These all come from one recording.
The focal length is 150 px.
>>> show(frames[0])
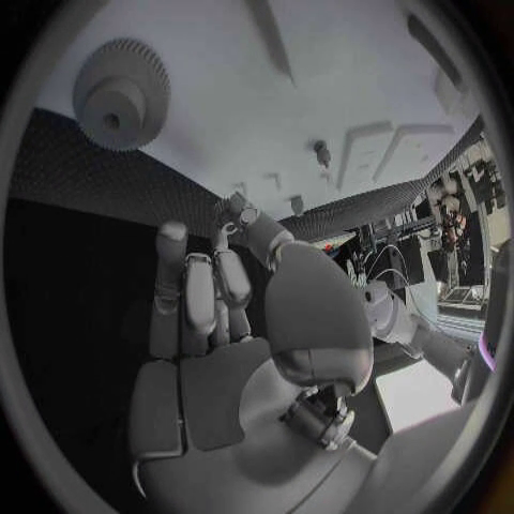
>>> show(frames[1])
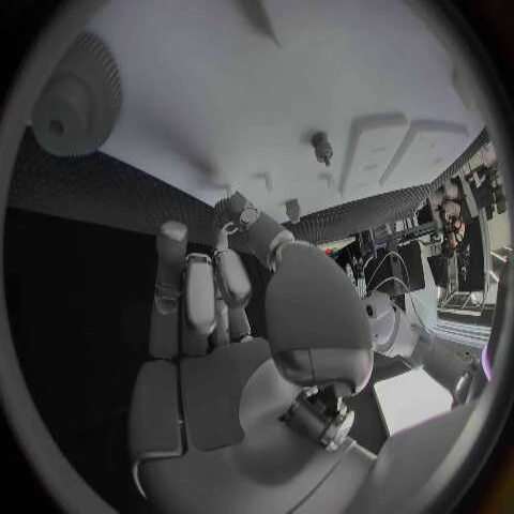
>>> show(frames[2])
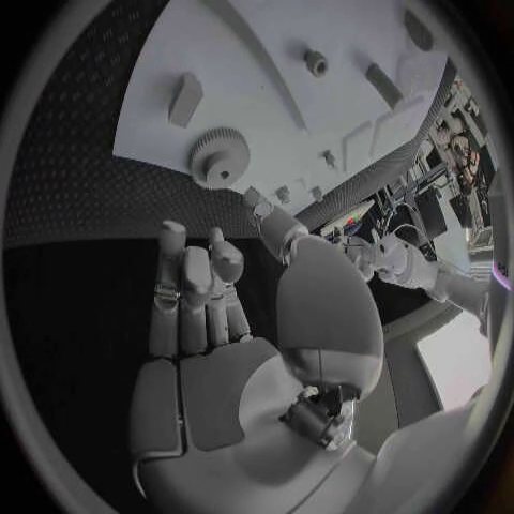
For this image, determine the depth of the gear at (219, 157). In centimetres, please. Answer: 11.0
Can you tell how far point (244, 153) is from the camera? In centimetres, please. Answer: 12.4
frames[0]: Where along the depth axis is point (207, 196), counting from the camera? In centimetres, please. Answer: 17.9
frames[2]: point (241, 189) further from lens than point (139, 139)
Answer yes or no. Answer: Yes
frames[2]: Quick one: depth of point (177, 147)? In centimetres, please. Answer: 10.1
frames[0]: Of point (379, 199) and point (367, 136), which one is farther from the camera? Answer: point (379, 199)
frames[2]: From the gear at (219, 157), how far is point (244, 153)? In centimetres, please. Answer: 2.7
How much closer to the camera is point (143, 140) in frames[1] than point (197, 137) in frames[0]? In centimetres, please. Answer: 2.6
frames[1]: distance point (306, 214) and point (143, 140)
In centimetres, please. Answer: 26.2
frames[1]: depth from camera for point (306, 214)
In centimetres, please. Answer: 26.1
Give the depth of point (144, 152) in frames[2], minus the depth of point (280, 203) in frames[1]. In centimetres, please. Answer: -11.2
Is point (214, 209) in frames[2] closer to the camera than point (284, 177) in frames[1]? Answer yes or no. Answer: No
